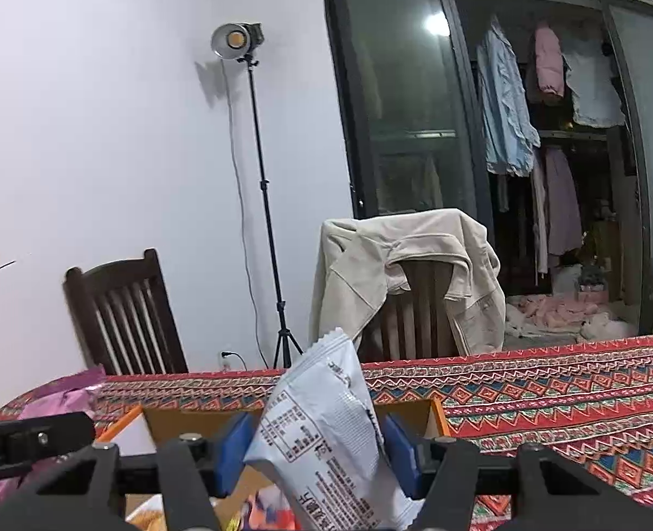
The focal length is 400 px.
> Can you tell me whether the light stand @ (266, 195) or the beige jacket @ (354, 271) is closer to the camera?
I'd say the beige jacket.
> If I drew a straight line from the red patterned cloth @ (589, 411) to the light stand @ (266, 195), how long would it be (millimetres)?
Around 1616 millimeters.
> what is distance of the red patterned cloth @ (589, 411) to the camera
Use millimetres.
Estimated at 392 millimeters.
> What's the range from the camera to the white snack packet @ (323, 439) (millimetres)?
The camera is 111 millimeters from the white snack packet @ (323, 439).
